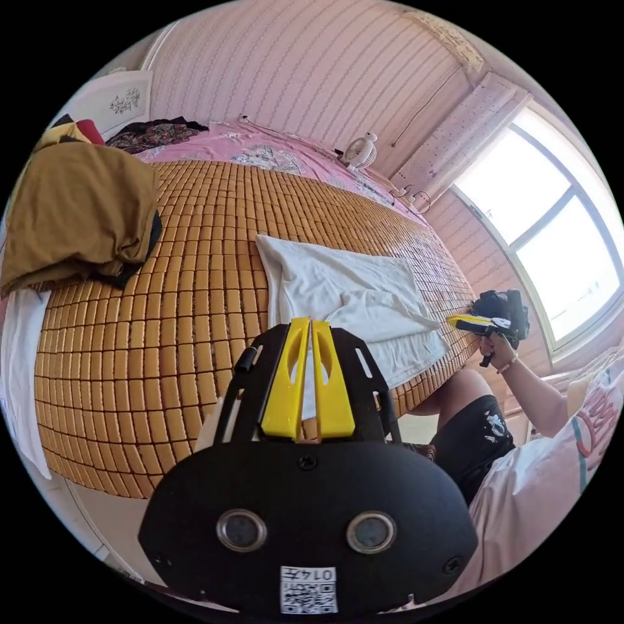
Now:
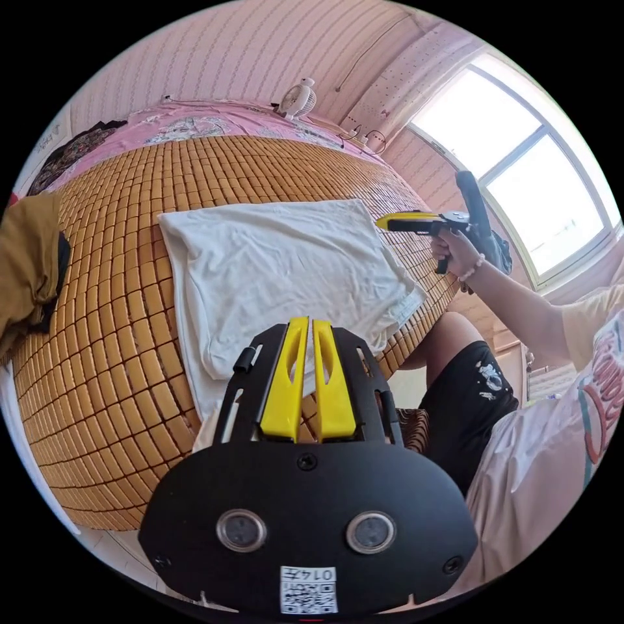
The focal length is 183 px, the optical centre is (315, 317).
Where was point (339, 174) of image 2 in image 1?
[390, 232]
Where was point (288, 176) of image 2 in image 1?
[352, 228]
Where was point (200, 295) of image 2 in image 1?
[291, 310]
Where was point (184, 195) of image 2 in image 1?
[274, 223]
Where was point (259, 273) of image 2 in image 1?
[332, 305]
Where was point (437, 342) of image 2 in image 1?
[453, 393]
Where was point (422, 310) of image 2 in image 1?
[444, 360]
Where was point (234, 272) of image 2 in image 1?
[315, 299]
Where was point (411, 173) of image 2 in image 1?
[449, 235]
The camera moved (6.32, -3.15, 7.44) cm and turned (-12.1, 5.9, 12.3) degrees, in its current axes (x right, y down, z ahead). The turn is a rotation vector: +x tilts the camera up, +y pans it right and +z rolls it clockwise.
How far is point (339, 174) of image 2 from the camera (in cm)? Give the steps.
Same point in image 1: (390, 232)
Lens distortion: too large to triangulate
Depth ≈ 51.0 cm
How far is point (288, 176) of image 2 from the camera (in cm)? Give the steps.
Same point in image 1: (352, 228)
Lens distortion: too large to triangulate
Depth ≈ 38.1 cm
